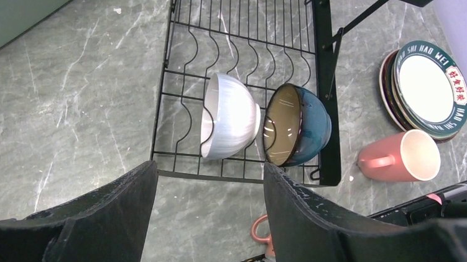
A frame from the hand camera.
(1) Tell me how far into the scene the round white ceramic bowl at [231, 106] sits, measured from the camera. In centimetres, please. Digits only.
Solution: 32.0
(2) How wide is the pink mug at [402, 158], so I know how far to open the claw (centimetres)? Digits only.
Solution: 7.8
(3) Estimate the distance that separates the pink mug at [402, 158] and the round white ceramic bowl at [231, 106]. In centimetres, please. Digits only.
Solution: 28.8
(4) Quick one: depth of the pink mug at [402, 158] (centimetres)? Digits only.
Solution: 40.9
